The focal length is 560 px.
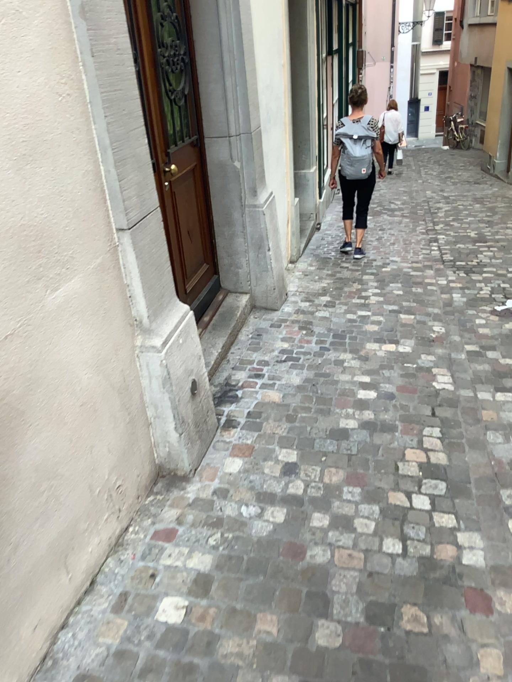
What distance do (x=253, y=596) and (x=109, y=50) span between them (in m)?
1.85

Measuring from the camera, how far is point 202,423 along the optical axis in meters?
2.54

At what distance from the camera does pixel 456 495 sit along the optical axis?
7.45 feet

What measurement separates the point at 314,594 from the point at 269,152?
11.3 ft

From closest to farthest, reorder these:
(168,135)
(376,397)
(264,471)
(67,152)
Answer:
(67,152) < (264,471) < (376,397) < (168,135)

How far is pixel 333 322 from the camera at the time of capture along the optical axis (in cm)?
400

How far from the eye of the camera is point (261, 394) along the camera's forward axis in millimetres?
3090

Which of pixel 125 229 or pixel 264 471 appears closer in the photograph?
pixel 125 229

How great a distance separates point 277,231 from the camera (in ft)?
14.8

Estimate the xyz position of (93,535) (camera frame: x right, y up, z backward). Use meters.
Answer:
(-0.55, -0.69, -1.92)

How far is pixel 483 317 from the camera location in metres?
4.11

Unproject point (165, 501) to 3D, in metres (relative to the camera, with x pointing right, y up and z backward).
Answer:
(-0.36, -0.68, -2.30)

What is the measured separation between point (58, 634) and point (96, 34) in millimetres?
1866

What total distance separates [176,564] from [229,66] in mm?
2923

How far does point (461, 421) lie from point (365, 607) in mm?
1289

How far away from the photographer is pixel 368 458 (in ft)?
8.28

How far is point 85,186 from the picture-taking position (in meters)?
1.79

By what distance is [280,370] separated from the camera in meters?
3.34

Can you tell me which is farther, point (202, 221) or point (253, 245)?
point (253, 245)

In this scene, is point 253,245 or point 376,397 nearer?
point 376,397

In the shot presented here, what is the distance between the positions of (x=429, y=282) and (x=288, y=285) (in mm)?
1221

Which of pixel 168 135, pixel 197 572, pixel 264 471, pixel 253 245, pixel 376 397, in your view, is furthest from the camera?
pixel 253 245

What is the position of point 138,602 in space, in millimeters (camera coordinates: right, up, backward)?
(-375, -869, -1824)
